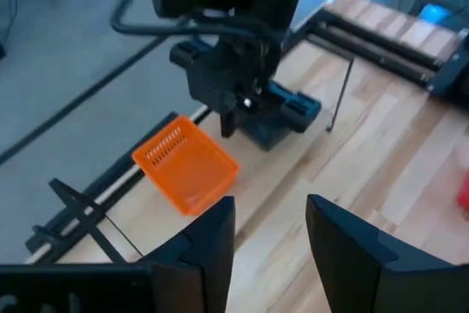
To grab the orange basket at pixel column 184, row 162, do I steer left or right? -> left
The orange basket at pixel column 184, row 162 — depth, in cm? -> 52.6
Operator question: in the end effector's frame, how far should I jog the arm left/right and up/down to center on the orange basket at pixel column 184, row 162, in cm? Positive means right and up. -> (-12.3, -12.9)
